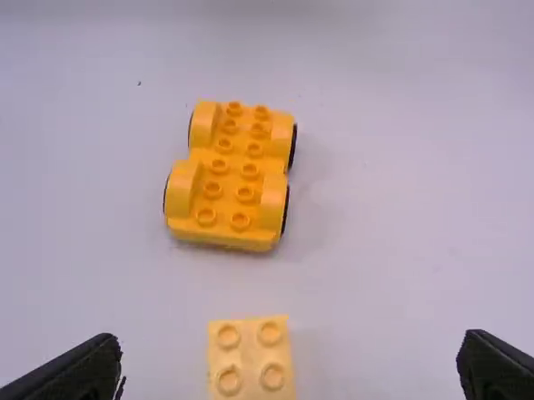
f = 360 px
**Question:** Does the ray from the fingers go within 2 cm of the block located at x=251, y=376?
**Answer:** No.

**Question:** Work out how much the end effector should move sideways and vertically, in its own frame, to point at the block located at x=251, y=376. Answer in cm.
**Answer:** Left: 1.5 cm, down: 3.6 cm.

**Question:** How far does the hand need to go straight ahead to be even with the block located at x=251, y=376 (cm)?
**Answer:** ~2.3 cm.

